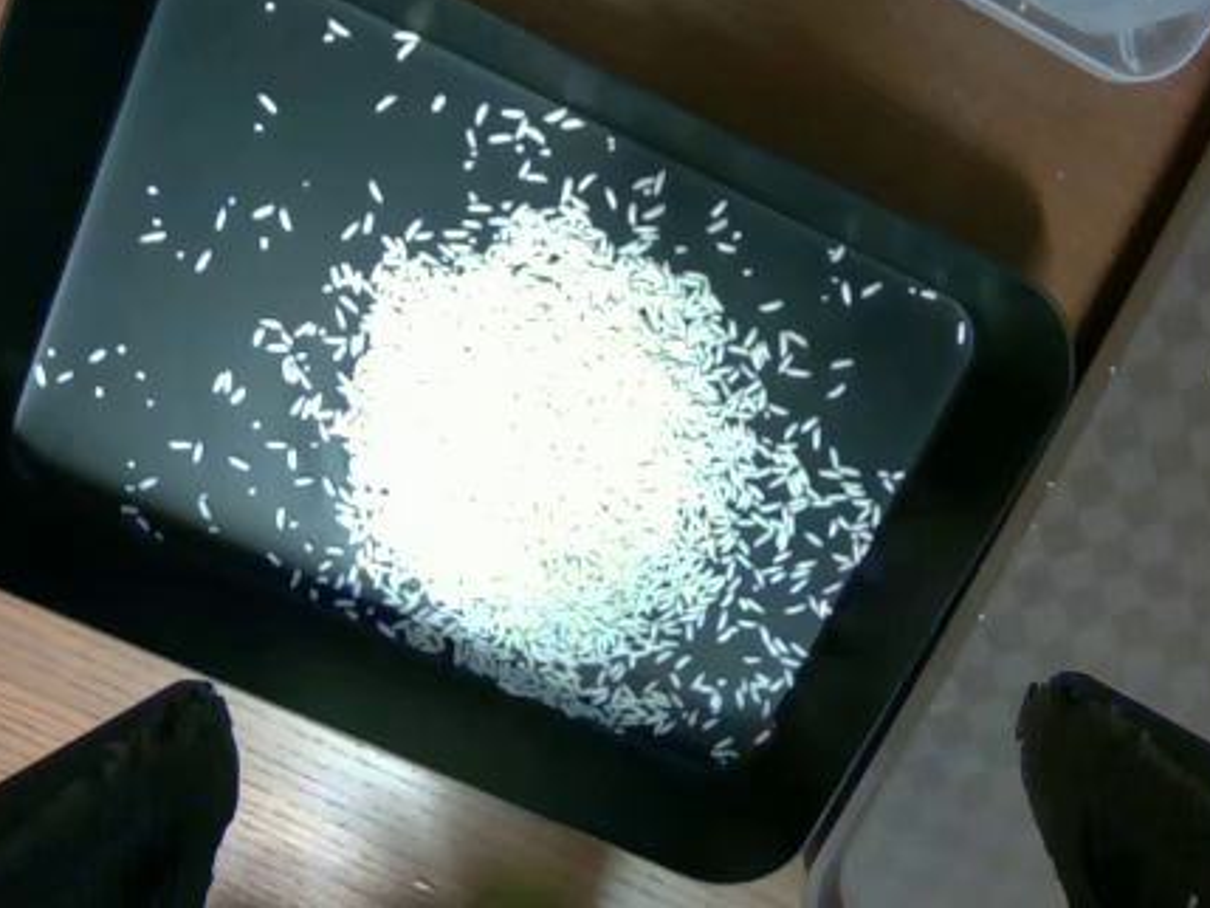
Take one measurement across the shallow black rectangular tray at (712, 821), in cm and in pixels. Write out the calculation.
Actual size ~ 19.0 cm
Edges: (305, 711), (590, 70)
Size in the image = sqrt((590 - 305)**2 + (711 - 70)**2) = 702 px
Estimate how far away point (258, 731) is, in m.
0.293
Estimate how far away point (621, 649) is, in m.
0.283
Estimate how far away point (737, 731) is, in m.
0.290
